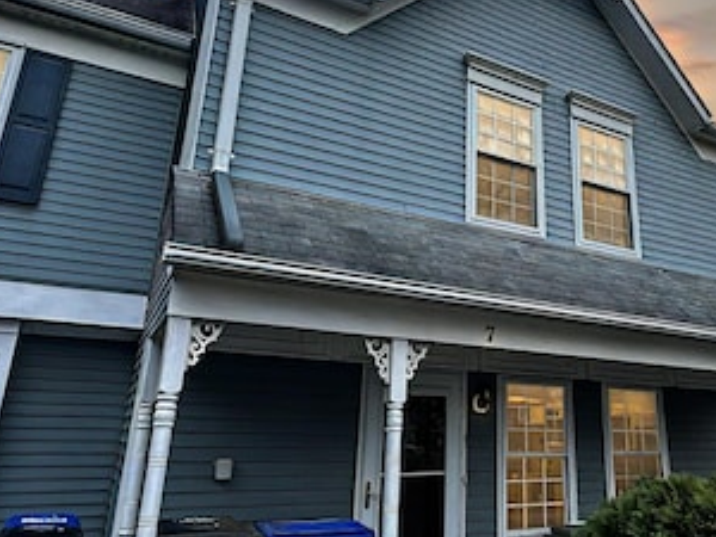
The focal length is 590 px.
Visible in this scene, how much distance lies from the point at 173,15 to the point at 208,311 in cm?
528

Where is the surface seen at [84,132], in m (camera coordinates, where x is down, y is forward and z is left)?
(-1.41, 6.50, 2.67)

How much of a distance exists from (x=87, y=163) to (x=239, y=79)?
186 centimetres

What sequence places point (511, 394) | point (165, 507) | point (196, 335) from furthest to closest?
point (511, 394) → point (165, 507) → point (196, 335)

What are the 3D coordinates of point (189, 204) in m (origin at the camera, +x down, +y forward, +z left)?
(-0.51, 4.71, 1.20)

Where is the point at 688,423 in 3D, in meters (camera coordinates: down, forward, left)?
(2.11, 7.38, -4.53)

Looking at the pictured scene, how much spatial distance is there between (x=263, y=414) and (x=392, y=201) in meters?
2.43

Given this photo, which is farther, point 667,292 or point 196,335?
point 667,292

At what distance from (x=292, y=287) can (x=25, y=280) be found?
3.13m

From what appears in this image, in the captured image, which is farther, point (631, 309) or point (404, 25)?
point (404, 25)

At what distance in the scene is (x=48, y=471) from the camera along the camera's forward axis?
19.8ft

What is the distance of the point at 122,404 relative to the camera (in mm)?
6337

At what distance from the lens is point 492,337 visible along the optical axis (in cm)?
477

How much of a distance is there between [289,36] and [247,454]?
4081 mm

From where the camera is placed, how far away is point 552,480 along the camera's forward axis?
21.3ft

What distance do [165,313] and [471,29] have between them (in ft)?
16.8

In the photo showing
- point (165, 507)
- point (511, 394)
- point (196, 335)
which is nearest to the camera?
point (196, 335)

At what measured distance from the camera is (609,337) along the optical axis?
17.3ft

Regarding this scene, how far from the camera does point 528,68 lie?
731 centimetres

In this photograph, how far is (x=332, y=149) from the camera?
6.08 m

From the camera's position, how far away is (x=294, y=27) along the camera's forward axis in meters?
6.17

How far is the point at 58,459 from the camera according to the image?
6072 mm

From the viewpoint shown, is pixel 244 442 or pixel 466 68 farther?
pixel 466 68
